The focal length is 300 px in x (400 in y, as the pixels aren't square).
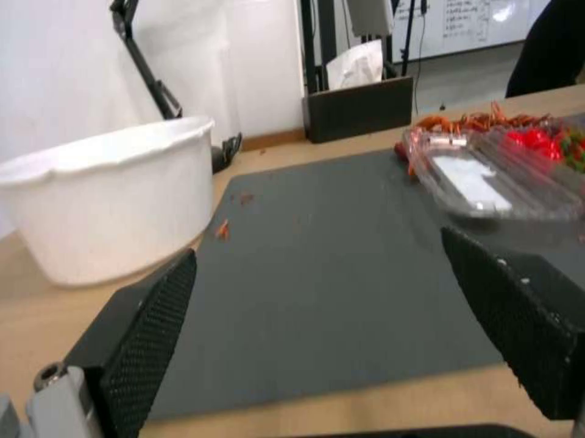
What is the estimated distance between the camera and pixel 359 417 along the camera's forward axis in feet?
0.473

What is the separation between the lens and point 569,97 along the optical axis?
0.648 meters

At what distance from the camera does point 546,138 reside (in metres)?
0.353

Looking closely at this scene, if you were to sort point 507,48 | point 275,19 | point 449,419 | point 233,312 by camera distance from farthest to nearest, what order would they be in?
point 507,48 > point 275,19 > point 233,312 > point 449,419

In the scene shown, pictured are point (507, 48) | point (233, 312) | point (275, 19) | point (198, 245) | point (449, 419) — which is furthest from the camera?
point (507, 48)

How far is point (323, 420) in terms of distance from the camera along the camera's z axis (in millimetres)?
147

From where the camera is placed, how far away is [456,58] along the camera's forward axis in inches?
103.08

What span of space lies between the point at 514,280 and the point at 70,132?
889mm

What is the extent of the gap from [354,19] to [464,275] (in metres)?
1.599

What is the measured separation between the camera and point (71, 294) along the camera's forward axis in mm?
287

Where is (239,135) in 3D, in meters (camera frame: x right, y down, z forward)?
(-0.124, -0.153, 0.697)

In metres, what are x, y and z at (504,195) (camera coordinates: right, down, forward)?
(0.198, -0.019, 0.275)

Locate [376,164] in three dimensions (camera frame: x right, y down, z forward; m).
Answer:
(0.129, -0.066, 0.455)

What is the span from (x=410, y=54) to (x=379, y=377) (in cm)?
271.1

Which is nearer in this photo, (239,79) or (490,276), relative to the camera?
(490,276)

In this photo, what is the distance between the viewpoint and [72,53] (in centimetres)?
66.7

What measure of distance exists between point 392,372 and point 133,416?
0.129 m

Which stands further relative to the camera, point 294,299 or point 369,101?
point 369,101

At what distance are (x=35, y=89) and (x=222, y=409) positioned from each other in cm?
82.8

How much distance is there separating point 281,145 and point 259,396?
576 millimetres

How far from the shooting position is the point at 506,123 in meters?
0.429

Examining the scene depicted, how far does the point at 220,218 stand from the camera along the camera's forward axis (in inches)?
14.99
